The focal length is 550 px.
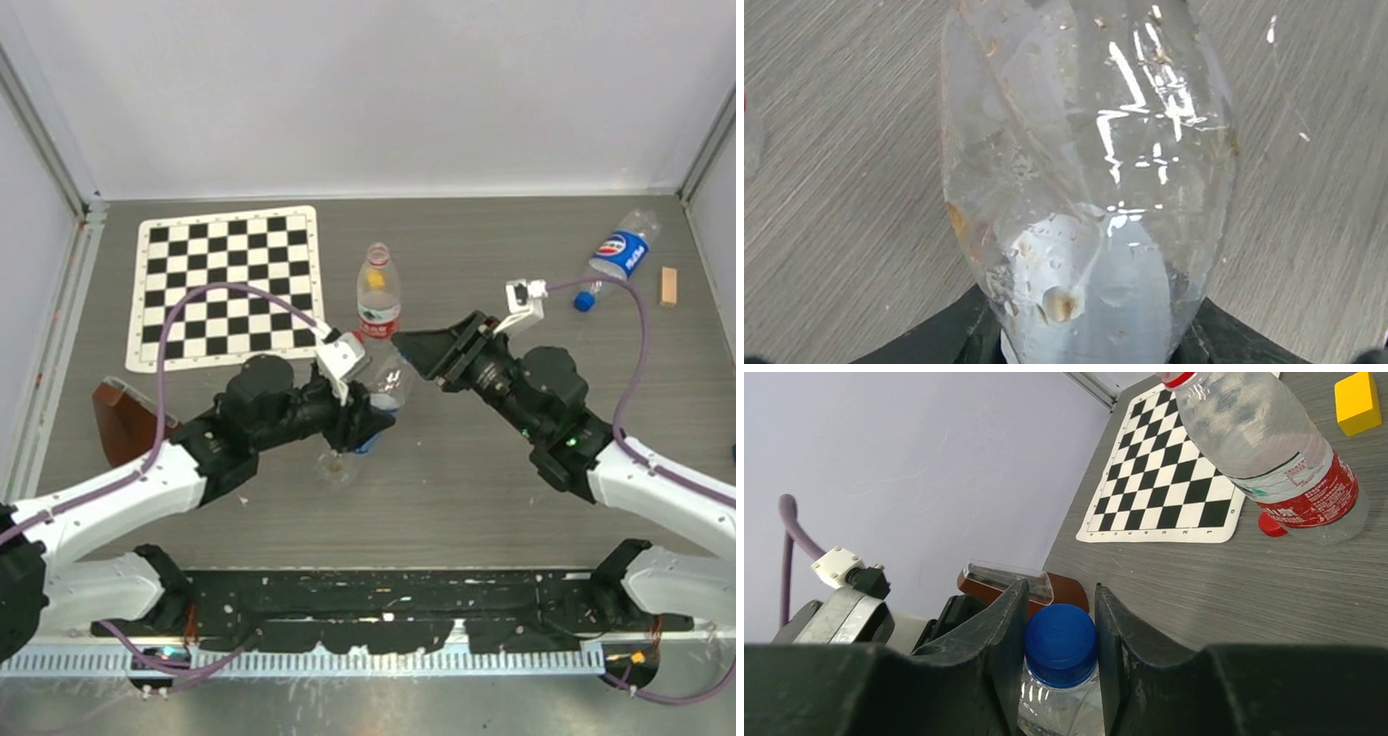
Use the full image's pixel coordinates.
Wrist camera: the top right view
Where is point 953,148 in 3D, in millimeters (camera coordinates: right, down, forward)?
(-18, -5, 92)

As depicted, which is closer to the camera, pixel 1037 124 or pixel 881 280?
pixel 1037 124

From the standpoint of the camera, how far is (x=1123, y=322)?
0.080 metres

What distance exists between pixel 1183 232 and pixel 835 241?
262 millimetres

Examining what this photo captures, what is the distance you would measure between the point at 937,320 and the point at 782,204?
0.244 metres

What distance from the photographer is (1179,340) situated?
0.087m

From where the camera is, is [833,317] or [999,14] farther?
[833,317]

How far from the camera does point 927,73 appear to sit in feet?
1.154

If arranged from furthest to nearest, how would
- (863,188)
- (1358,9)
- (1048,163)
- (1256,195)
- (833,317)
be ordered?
(1358,9) → (1256,195) → (863,188) → (833,317) → (1048,163)

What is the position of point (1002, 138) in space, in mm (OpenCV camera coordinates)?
(-9, -6, 84)

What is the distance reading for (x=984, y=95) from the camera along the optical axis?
0.086 m

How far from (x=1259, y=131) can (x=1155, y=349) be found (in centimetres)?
30.8

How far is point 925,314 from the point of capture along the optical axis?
29.0 centimetres

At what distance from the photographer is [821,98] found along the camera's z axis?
1.101ft

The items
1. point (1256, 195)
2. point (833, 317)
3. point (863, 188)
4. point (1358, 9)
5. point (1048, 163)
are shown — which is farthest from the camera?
point (1358, 9)

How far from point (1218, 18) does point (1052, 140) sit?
14.10 inches

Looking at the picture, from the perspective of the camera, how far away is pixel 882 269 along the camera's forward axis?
297mm

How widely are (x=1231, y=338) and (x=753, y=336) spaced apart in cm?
26.6

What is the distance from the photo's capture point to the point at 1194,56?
8.5 cm

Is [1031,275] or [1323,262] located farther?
[1323,262]

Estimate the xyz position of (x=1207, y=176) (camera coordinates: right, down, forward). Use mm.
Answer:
(22, -1, 83)

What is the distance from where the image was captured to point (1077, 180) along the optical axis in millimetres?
79

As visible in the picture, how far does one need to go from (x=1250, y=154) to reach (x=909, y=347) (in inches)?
12.12
